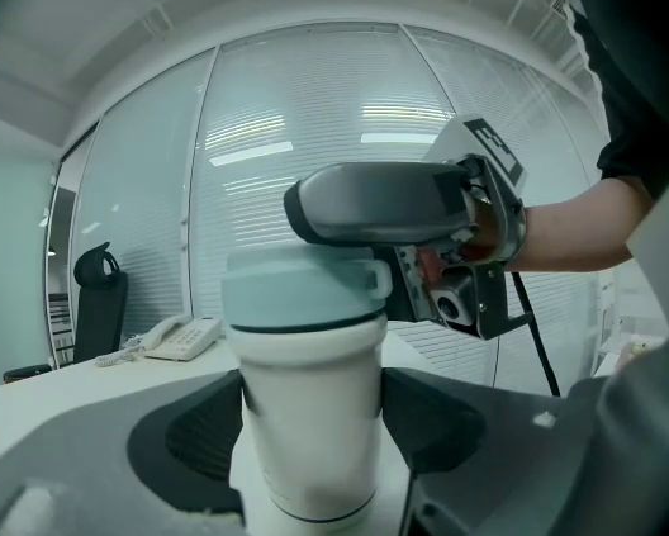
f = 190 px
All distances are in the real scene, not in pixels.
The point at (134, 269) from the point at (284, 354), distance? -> 37.6 inches
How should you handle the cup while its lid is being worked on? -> Keep a firm, steady grip on its body and hold it upright so it doesn't twist or spill.
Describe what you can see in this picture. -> In an office with glass walls and blinds, black gripper jaws hold a white cup while a second gripper device, worn on a person's arm, is at its light blue-green lid.
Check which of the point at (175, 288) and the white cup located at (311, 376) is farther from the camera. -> The point at (175, 288)
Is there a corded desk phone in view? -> Yes, there is.
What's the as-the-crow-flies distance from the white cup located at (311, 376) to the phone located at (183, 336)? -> 20.6 inches
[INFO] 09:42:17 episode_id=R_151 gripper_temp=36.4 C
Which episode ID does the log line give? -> The episode ID in the log line is R_151.
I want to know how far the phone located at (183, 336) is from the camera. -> 15.3 inches
